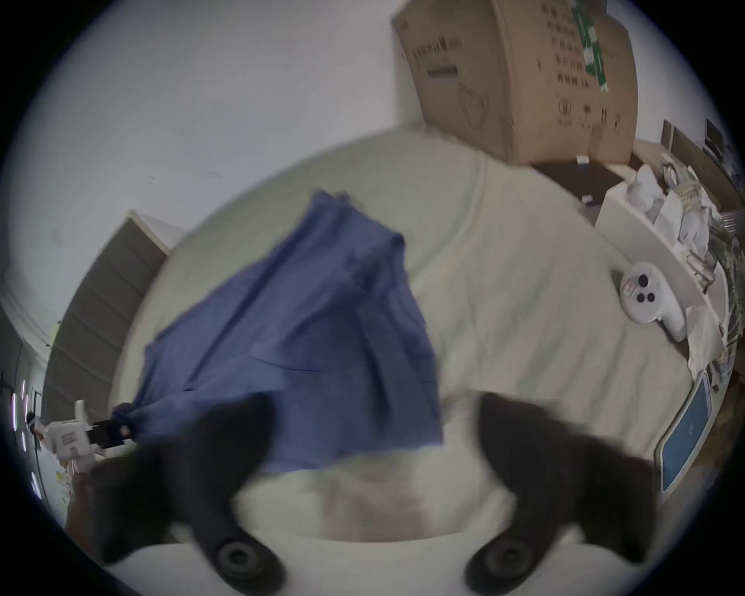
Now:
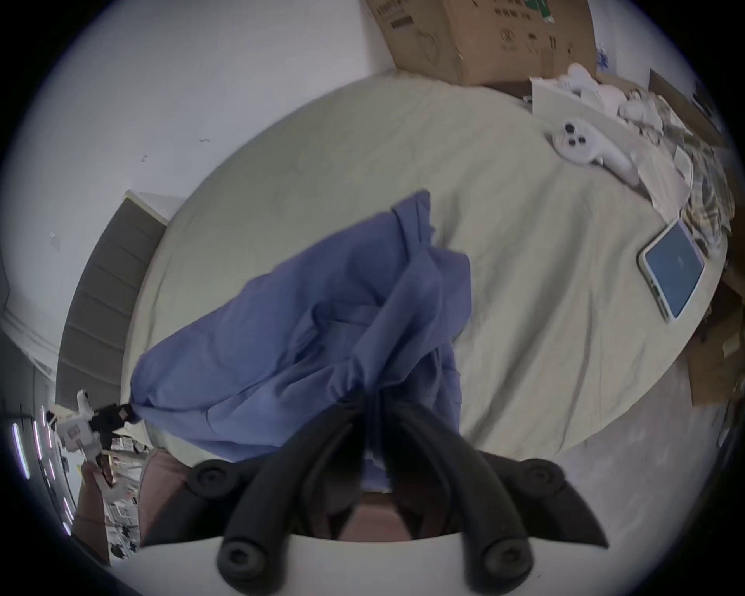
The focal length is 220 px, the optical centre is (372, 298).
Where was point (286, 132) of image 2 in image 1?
[300, 192]
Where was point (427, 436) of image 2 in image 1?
on the gripper
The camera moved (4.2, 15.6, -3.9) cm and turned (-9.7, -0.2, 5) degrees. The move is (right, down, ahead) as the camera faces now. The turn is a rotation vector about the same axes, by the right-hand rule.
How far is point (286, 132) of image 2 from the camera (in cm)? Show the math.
Match in image 1: (300, 192)
Lens distortion: too large to triangulate
Depth by eye ≈ 52.0 cm
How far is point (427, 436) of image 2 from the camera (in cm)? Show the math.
Match in image 1: it moves with the camera, so can't triangulate
Depth by eye ≈ 6.3 cm
